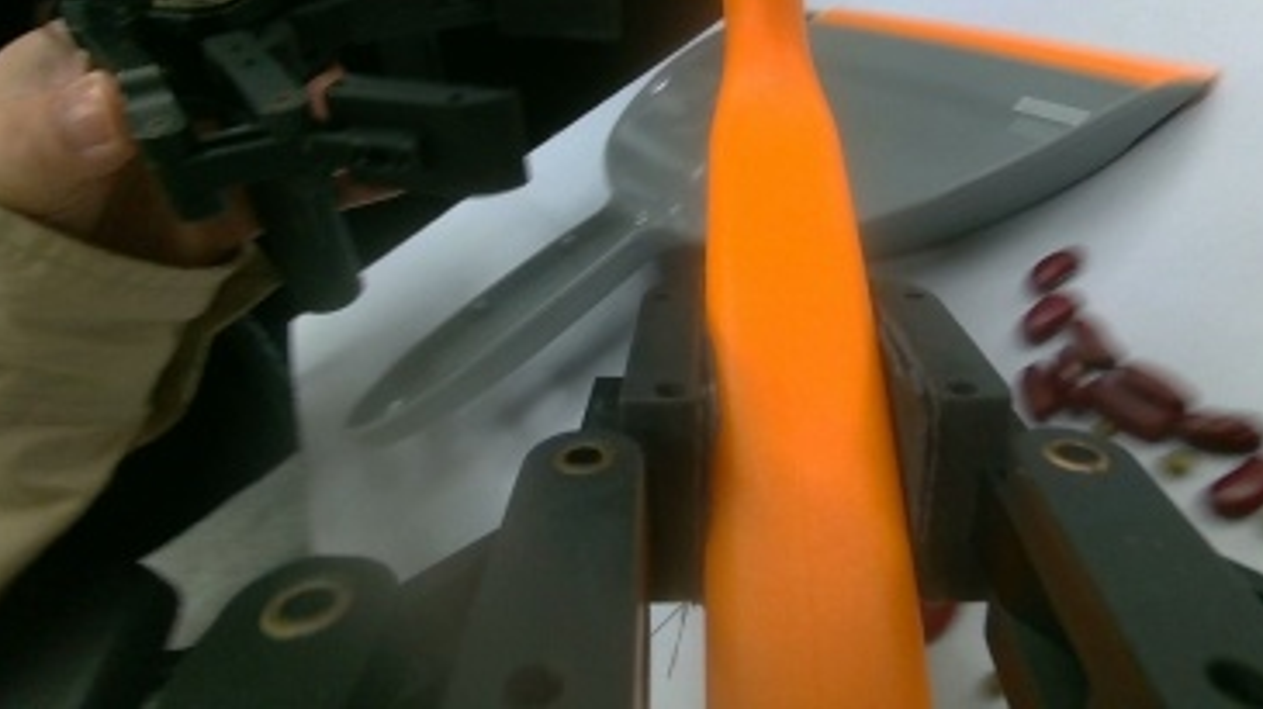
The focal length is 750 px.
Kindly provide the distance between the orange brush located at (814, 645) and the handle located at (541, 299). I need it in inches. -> 6.6 in
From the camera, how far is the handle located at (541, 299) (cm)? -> 21.9 cm
